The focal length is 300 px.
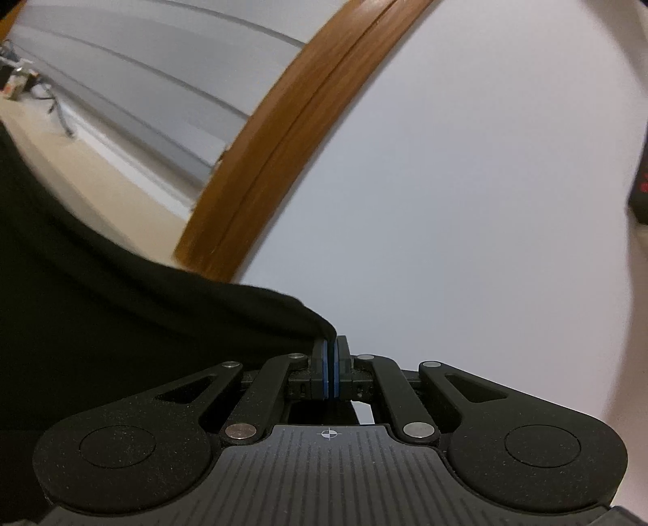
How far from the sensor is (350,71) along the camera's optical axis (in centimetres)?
21.1

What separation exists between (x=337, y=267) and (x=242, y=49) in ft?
0.914

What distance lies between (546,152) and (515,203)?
2.60 inches

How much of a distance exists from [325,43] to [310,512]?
295mm

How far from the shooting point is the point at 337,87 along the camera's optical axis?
21.4 cm

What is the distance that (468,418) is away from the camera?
6.1 cm

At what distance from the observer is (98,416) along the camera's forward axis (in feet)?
0.175

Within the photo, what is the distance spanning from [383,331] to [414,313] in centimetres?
3.0

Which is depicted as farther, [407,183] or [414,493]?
[407,183]

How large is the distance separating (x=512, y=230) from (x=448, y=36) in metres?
0.193

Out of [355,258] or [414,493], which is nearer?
[414,493]

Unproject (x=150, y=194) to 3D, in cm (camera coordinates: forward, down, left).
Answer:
(29.2, -9.2, 20.7)

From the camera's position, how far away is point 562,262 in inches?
8.91

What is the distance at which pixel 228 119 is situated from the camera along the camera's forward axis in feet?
0.946

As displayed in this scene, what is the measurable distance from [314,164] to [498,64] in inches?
8.13

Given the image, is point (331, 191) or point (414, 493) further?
point (331, 191)

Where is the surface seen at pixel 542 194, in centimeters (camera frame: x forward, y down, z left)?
(21.8, -7.3, -18.9)

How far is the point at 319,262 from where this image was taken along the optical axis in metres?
0.241

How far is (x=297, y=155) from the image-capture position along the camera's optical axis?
22.6 cm

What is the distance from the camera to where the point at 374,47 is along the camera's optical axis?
8.15 inches

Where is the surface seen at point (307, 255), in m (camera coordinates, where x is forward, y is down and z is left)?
(0.241, -0.015, 0.019)
